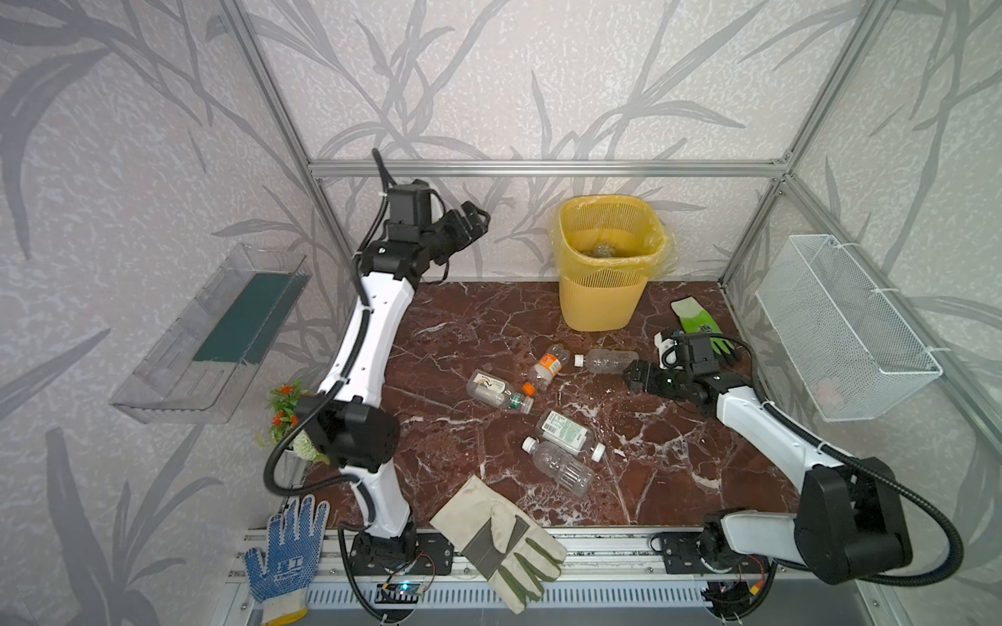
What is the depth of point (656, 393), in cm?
79.5
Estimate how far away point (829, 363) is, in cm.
82.0
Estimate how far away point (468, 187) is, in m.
1.036
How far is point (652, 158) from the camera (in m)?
0.982
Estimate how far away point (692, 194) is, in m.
1.065
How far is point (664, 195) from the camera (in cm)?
106.4
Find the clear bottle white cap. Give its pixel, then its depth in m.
(604, 250), 1.072 m
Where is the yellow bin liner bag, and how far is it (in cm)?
(618, 230), 109.8 cm
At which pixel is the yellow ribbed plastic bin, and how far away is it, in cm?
(608, 245), 108.0 cm
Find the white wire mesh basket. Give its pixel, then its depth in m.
(853, 354), 0.652 m
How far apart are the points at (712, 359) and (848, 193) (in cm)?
50.7
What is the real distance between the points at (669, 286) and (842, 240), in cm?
48.3
